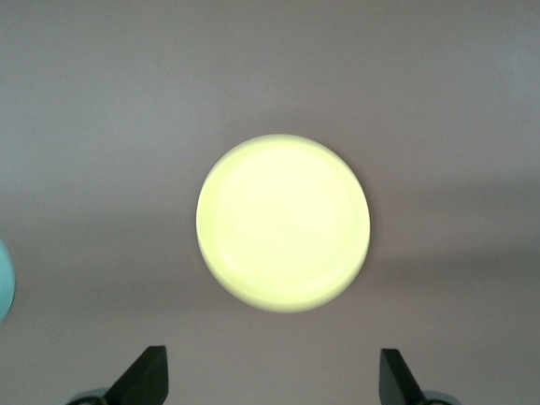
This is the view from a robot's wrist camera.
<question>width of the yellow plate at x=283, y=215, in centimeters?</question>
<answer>18.7 cm</answer>
